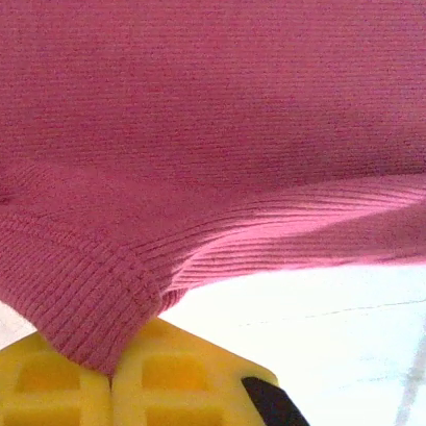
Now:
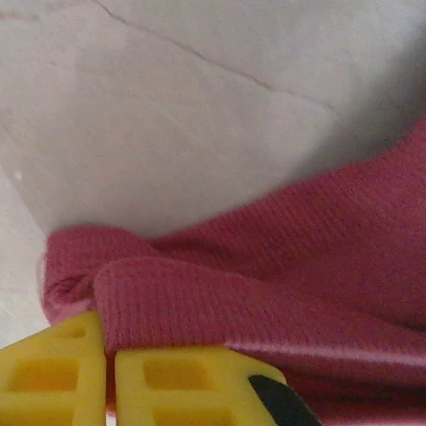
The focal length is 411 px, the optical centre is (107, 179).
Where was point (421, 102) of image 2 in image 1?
out of view
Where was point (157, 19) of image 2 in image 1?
out of view
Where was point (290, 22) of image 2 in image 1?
out of view
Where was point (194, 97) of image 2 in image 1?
out of view
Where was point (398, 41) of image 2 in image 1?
out of view
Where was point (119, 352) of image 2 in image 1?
on the gripper
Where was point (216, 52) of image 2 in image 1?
out of view
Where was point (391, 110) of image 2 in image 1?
out of view
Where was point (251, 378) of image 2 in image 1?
on the gripper
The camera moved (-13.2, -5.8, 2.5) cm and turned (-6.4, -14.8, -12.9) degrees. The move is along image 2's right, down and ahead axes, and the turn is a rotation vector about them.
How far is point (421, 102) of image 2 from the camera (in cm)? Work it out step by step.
In image 1: out of view, so can't triangulate
Estimated depth ≈ 8.8 cm
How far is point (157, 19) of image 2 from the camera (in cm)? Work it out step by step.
In image 1: out of view, so can't triangulate
Estimated depth ≈ 8.7 cm
